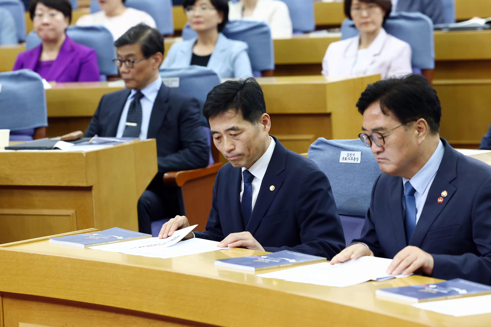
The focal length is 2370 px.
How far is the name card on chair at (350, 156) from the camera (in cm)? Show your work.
Edge pixels: (340, 156), (360, 157)
Physical size ≈ 7.6 cm
Apparent size = √((360 - 340)² + (157 - 156)²) = 20 px
Distance = focal length · physical size / apparent size = 2370 · 7.6 / 20 = 900.6 cm
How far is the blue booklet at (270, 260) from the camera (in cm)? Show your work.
Edge pixels: (215, 264), (325, 258)
Physical size ≈ 37.6 cm
Apparent size = √((325 - 215)² + (264 - 258)²) = 110 px
Distance = focal length · physical size / apparent size = 2370 · 37.6 / 110 = 810.1 cm
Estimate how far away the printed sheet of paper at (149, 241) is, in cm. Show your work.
Edge pixels: (90, 247), (197, 225)
Physical size ≈ 38.5 cm
Apparent size = √((197 - 90)² + (247 - 225)²) = 109 px
Distance = focal length · physical size / apparent size = 2370 · 38.5 / 109 = 837.1 cm
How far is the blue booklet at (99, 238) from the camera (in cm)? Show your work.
Edge pixels: (48, 240), (150, 235)
Physical size ≈ 36.2 cm
Apparent size = √((150 - 48)² + (240 - 235)²) = 102 px
Distance = focal length · physical size / apparent size = 2370 · 36.2 / 102 = 841.1 cm
